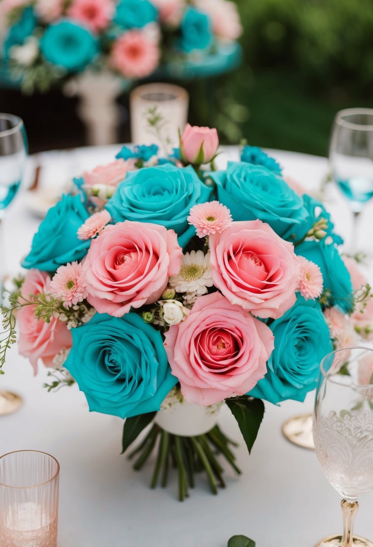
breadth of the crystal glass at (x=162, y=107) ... 3.0 inches
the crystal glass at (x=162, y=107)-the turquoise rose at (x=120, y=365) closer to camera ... the turquoise rose
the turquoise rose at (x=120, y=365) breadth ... 3.2 inches
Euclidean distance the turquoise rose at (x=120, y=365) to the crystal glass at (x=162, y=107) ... 23.4 inches
